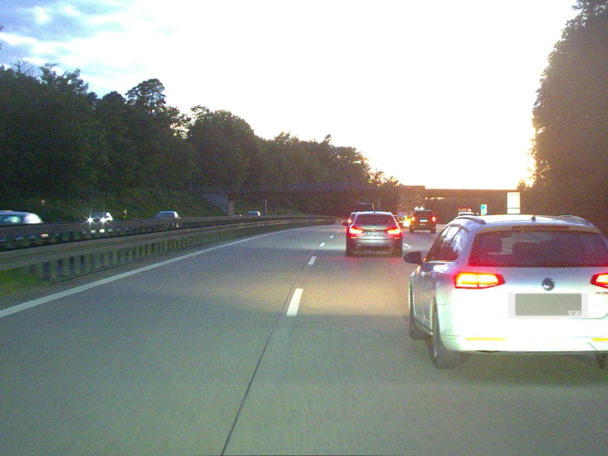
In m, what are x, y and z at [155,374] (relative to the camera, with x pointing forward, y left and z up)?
(11.68, 1.33, -1.31)

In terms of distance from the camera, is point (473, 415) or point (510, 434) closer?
point (510, 434)

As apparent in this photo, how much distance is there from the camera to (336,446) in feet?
27.0

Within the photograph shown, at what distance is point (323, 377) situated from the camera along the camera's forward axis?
11.6 metres

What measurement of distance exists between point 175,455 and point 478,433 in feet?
7.05

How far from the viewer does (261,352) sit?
13589 mm

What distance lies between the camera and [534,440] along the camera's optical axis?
8.49m

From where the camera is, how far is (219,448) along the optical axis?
8.12 metres

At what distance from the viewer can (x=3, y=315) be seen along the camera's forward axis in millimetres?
18016

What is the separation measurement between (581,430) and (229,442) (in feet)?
8.50

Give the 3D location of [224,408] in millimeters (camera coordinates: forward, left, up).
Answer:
(9863, 607, -1356)

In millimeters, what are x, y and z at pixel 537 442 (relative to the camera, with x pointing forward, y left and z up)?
(8398, -1506, -1369)

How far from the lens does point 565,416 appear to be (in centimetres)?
957

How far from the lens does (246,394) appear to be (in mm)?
10431

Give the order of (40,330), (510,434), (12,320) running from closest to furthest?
1. (510,434)
2. (40,330)
3. (12,320)

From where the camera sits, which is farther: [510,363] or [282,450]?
[510,363]

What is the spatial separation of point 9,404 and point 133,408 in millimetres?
1019

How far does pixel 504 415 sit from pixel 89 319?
881 centimetres

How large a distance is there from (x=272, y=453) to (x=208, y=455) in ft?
1.29

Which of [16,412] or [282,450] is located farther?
[16,412]

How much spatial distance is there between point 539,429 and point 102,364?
16.4ft

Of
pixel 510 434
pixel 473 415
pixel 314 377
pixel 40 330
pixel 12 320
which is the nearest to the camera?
pixel 510 434

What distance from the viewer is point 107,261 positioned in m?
33.3
